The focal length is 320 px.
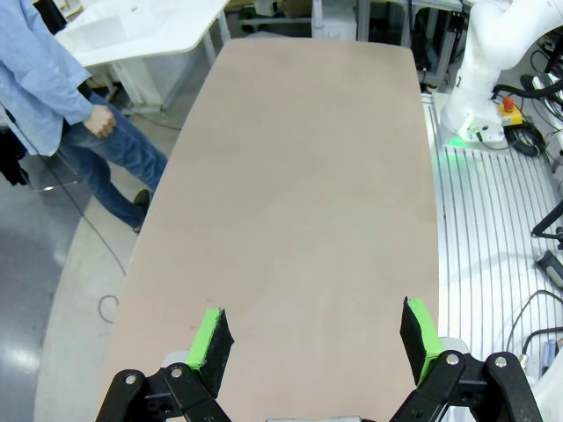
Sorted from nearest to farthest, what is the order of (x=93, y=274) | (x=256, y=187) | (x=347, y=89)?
(x=256, y=187), (x=347, y=89), (x=93, y=274)

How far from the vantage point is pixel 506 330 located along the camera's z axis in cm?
57.7

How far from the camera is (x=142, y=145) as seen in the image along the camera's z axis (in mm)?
1176

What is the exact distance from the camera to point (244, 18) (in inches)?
94.66

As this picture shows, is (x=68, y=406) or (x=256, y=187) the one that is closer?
(x=256, y=187)

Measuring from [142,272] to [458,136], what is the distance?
36.42 inches

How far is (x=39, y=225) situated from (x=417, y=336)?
97.62 inches

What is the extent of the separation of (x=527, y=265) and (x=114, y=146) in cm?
137.3

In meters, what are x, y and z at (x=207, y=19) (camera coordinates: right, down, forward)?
(-0.304, -0.801, 1.104)

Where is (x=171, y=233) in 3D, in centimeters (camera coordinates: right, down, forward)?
(-22.5, 3.5, 62.8)

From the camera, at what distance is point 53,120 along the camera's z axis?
811 mm

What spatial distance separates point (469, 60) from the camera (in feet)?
2.19

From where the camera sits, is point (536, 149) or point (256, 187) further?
point (536, 149)

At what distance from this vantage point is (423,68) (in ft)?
6.58

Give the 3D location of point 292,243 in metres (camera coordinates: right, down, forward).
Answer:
(0.020, 0.050, 0.593)

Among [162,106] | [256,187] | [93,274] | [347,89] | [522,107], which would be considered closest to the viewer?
[256,187]

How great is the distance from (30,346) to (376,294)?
201.7cm

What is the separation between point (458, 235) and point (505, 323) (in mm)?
252

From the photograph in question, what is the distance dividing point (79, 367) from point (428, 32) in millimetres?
3316

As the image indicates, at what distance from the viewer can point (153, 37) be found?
1.09 m

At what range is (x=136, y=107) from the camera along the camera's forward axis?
2281mm

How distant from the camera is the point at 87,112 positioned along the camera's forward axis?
31.80 inches

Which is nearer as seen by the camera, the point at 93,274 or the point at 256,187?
the point at 256,187
